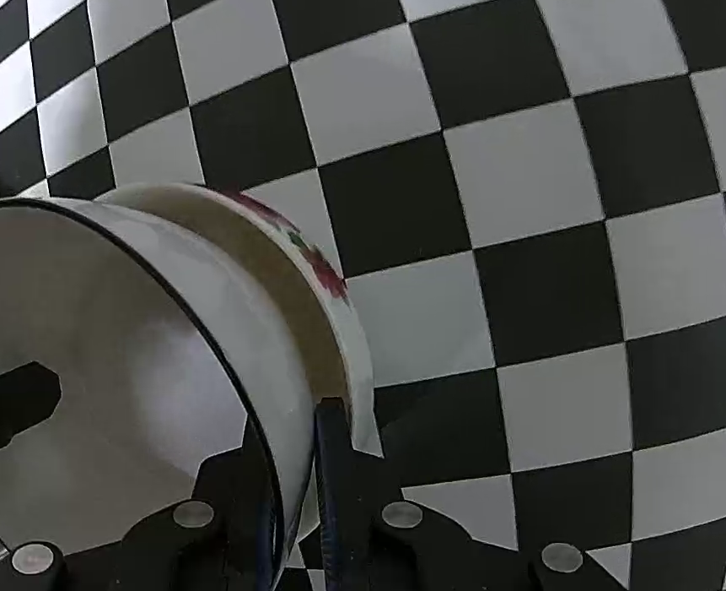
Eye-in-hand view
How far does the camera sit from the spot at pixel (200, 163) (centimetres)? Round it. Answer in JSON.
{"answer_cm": 19}
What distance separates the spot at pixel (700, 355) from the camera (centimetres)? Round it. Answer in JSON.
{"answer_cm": 15}
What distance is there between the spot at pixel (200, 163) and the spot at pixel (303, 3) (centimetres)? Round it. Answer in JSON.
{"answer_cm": 7}
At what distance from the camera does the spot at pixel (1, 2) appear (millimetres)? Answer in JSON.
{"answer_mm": 200}
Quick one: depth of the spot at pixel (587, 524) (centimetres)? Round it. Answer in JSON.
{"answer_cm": 17}
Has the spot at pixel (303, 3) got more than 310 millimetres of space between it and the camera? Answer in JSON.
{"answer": false}
